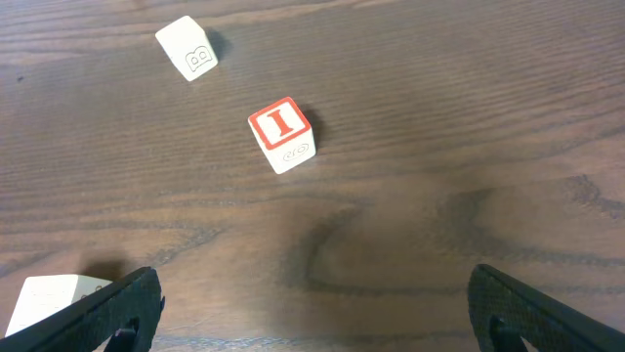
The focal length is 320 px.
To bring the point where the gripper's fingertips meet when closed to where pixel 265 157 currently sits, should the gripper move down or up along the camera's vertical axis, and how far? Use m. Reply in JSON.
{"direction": "up", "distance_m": 0.046}

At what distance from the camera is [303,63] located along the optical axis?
249 millimetres

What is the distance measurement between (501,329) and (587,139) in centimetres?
17.7

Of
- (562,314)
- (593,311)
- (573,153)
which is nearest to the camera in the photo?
(562,314)

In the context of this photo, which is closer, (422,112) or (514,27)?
(422,112)

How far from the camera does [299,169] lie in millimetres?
208

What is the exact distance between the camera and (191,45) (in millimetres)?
232

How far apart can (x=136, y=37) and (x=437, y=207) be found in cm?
29.1

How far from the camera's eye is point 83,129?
244mm

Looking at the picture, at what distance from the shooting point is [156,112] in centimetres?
24.3

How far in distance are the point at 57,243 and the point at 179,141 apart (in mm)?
101

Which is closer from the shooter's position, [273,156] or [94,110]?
[273,156]

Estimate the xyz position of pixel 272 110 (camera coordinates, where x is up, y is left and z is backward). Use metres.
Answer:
(0.039, 0.022, -0.194)

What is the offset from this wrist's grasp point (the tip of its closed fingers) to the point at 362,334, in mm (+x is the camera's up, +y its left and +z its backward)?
(-47, -27, -67)

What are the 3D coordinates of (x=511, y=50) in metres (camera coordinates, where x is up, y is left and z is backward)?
(0.092, -0.149, -0.232)

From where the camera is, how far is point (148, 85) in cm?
25.7

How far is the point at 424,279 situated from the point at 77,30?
36.6cm

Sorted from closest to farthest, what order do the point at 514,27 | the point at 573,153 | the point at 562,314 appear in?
the point at 562,314 → the point at 573,153 → the point at 514,27

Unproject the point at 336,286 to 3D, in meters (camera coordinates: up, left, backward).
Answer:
(-0.061, -0.015, -0.173)

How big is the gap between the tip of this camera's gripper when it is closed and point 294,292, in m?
0.085

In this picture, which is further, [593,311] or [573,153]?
[573,153]

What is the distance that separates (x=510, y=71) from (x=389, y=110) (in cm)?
9.2

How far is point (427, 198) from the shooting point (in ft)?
0.621

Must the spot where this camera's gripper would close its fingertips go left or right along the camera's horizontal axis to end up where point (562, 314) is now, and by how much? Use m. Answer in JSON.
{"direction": "right", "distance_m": 0.051}

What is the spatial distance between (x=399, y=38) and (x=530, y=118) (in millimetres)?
111

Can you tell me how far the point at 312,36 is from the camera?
0.261 metres

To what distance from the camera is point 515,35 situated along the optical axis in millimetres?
237
